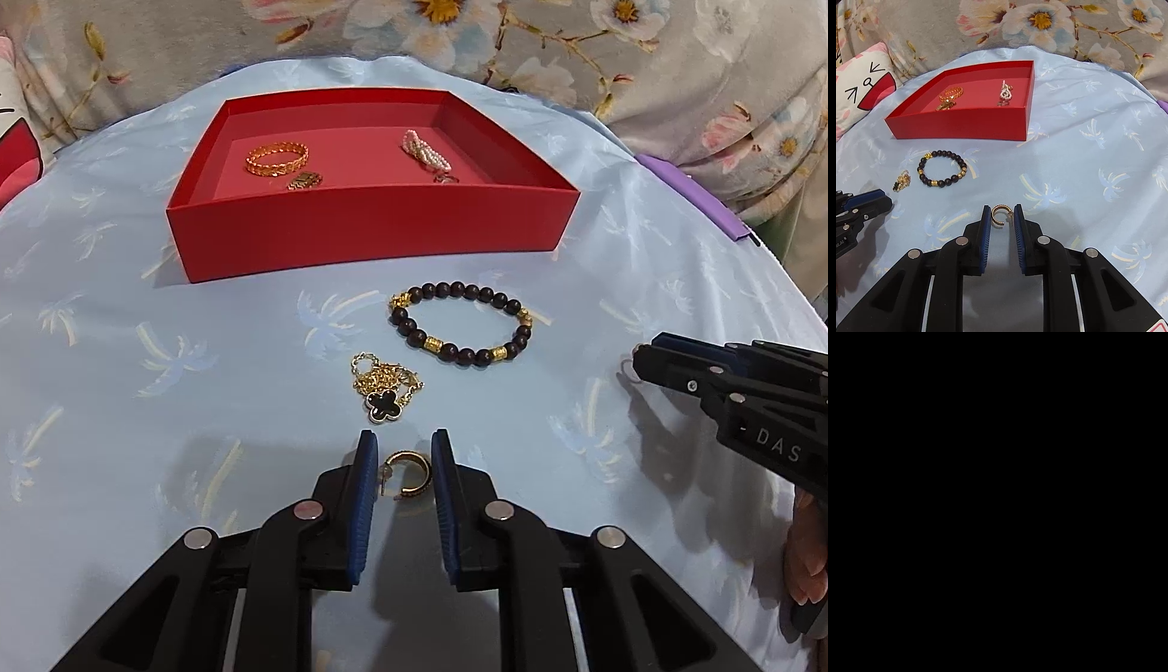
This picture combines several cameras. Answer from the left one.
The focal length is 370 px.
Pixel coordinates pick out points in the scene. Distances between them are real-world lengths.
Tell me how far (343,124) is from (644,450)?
390 millimetres

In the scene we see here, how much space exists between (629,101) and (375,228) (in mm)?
608

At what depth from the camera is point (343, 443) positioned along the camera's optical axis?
0.13 m

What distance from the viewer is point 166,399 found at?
0.421ft

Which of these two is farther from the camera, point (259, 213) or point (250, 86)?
point (250, 86)

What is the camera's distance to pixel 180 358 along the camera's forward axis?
14.3 centimetres

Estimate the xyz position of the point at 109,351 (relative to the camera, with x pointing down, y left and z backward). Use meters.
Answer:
(0.007, 0.152, -0.137)

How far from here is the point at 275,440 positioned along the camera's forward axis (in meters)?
0.13

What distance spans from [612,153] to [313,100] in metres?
0.45

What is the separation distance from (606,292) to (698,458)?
0.409 ft

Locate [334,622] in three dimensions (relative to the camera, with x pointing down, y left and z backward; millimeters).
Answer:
(89, 24, -86)

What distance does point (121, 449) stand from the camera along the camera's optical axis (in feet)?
0.36

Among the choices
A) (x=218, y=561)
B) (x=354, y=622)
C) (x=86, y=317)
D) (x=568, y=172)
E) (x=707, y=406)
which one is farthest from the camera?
(x=568, y=172)

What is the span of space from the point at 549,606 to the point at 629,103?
0.72m

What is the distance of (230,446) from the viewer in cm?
12.1

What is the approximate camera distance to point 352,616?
3.48 inches

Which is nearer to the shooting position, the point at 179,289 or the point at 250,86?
the point at 179,289

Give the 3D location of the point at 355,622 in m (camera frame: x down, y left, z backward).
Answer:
(0.089, 0.018, -0.088)

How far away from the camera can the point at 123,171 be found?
0.26 m

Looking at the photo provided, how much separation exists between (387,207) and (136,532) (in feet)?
0.61

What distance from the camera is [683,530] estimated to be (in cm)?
11.5

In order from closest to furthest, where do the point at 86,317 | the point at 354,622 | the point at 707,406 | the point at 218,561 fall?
1. the point at 218,561
2. the point at 354,622
3. the point at 707,406
4. the point at 86,317
